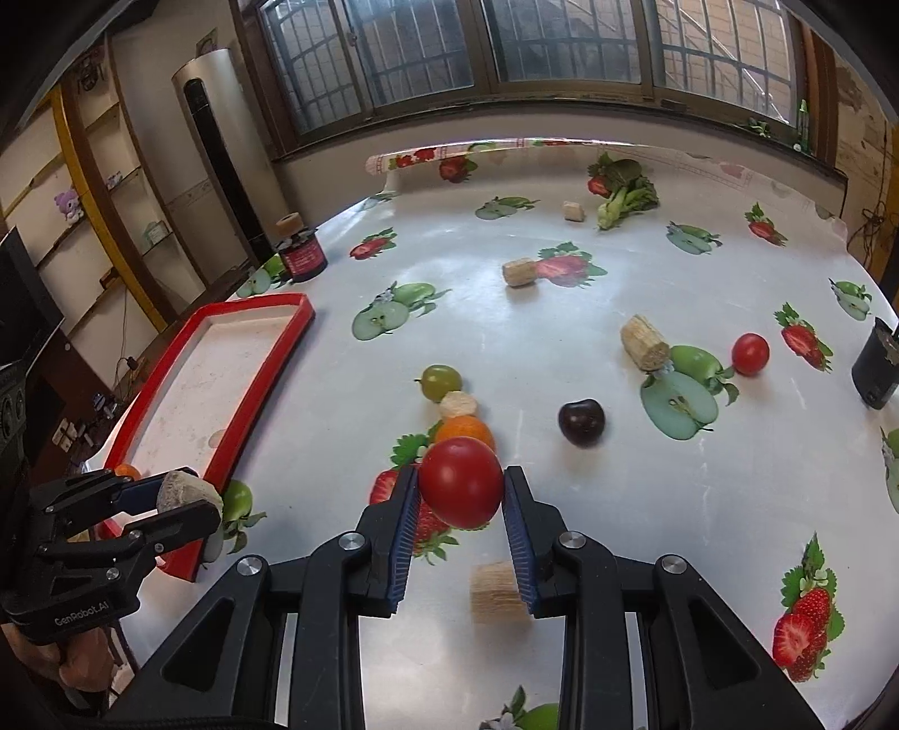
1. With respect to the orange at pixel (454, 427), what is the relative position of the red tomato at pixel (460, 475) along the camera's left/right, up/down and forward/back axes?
0.003 meters to the right / 0.006 meters down / 0.082 meters back.
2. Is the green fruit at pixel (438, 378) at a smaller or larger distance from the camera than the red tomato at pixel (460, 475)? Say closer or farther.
Farther.
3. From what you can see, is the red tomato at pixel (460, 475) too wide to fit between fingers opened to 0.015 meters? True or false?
True.
